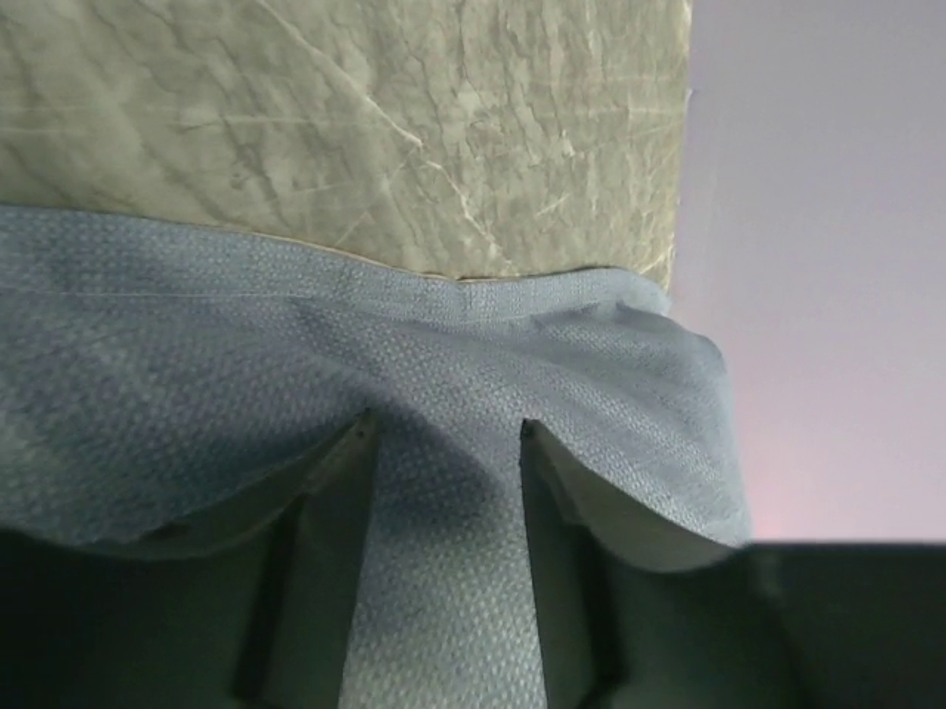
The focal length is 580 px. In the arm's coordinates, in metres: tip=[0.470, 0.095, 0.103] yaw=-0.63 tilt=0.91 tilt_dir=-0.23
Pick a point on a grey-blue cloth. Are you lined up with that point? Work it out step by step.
Grey-blue cloth: at (179, 358)
Where the gripper would land, going straight down: (371, 383)
Offset right in the picture: about -0.040 m
Offset up in the picture: about 0.018 m
Picture right, in the arm's axes = (cos(yaw), sin(yaw)) = (cos(-0.63), sin(-0.63)) = (0.808, -0.589)
Picture up, in the arm's axes = (-sin(yaw), cos(yaw)) = (0.589, 0.808)
Move = offset right * picture right + offset up * picture up = -0.040 * (0.808, -0.589) + 0.018 * (0.589, 0.808) = (-0.022, 0.038) m
New position = tip + move = (0.470, 0.095) + (-0.022, 0.038) = (0.448, 0.133) m
Length of the move = sqrt((-0.022)^2 + 0.038^2) = 0.044 m
Lined up (within 0.02 m)? 0.044 >= 0.02, so no
